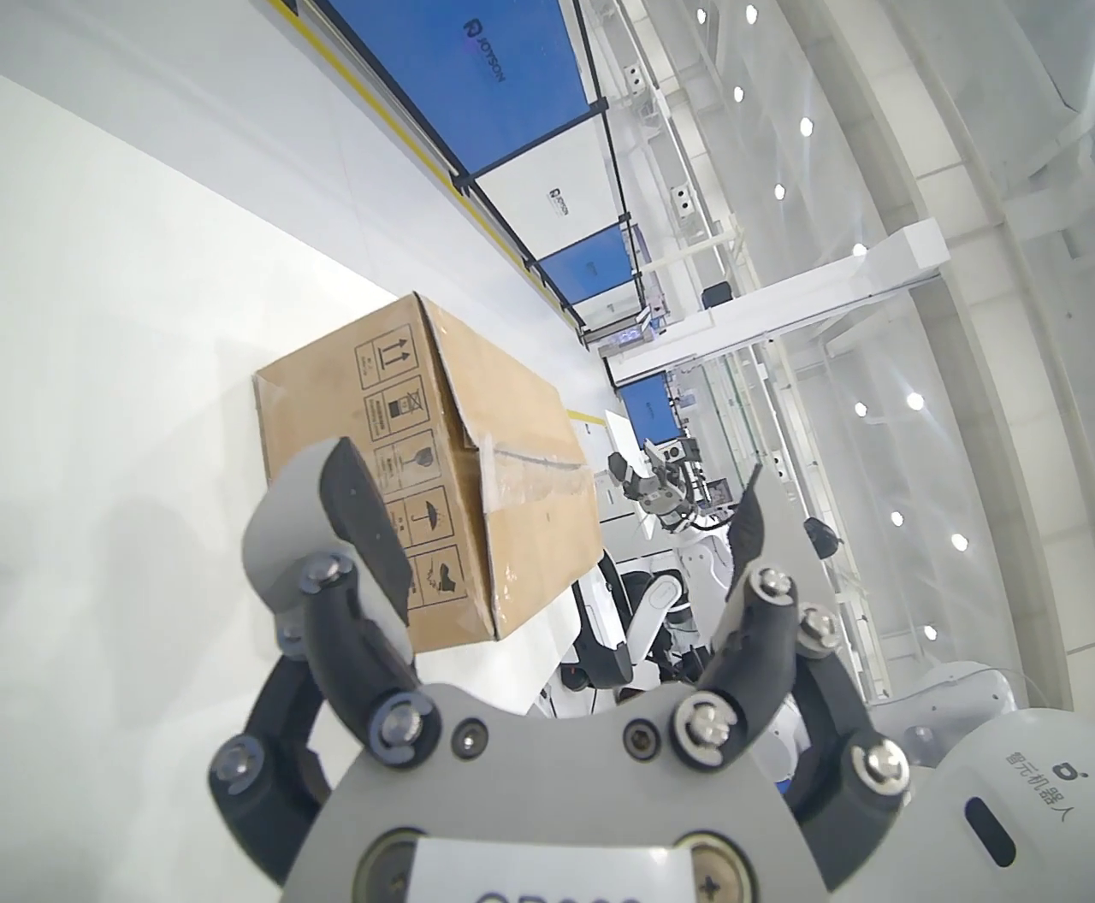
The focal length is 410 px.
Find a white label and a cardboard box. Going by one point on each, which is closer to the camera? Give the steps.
White label: at (450, 870), depth ≈ 4.7 cm
Cardboard box: at (469, 446), depth ≈ 28.4 cm
Comparison: 4.7 < 28.4
Answer: white label
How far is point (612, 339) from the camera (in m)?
6.295
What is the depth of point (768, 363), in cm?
656.9
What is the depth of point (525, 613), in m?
0.291
